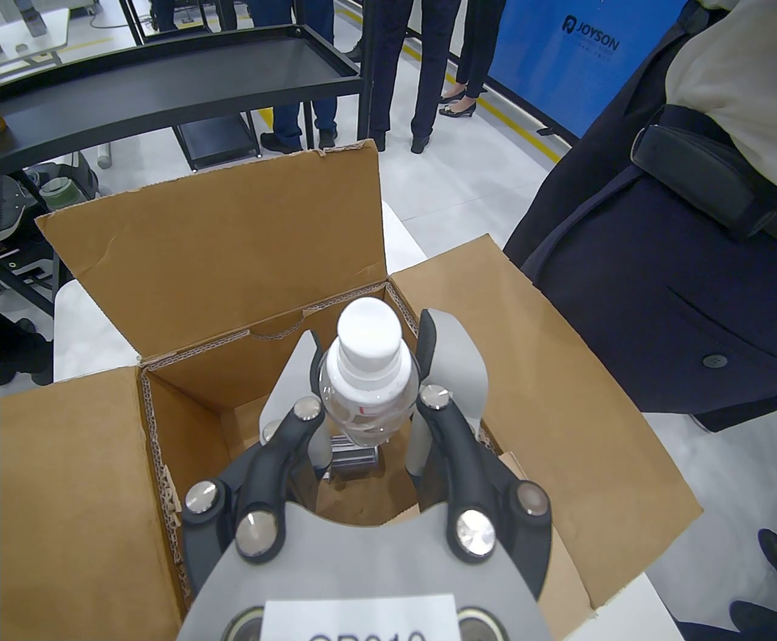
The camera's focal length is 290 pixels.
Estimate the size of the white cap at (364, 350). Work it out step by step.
True size ≈ 3.1 cm
Edge pixels: (349, 304), (382, 403)
Size in the image = √((382 - 349)² + (403 - 304)²) = 104 px
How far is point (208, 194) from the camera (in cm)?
18.3
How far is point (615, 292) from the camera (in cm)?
25.4
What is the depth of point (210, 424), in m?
0.304
